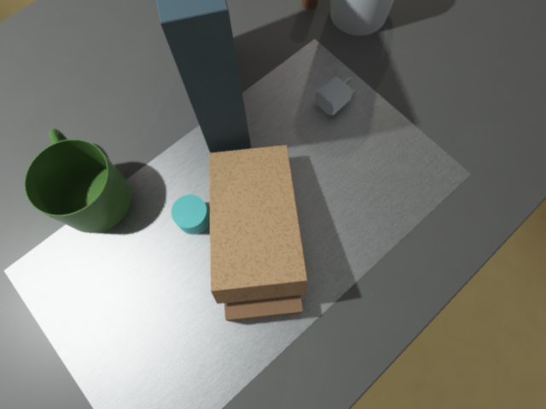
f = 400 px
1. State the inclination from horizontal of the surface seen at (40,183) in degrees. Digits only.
89
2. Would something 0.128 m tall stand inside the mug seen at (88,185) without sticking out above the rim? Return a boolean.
False
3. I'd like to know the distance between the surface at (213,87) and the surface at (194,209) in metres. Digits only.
0.160
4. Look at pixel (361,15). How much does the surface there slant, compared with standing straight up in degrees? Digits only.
2
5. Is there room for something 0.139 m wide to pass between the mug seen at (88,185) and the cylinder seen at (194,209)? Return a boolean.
False
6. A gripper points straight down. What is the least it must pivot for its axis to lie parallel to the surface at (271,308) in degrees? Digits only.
90
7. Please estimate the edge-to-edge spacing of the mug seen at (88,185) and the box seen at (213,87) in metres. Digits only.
0.118
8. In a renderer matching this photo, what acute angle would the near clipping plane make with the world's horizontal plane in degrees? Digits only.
19
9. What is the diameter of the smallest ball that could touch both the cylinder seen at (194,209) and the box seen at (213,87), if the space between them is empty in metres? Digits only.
0.068
